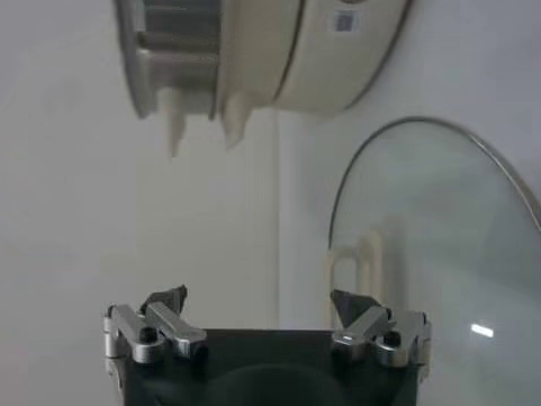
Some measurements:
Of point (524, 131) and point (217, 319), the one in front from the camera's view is point (524, 131).
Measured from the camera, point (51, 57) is 591 millimetres away.
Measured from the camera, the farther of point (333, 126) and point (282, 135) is point (282, 135).
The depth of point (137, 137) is 631 millimetres.
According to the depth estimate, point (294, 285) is 600 millimetres from the camera.
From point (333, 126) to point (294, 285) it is 275 millimetres.
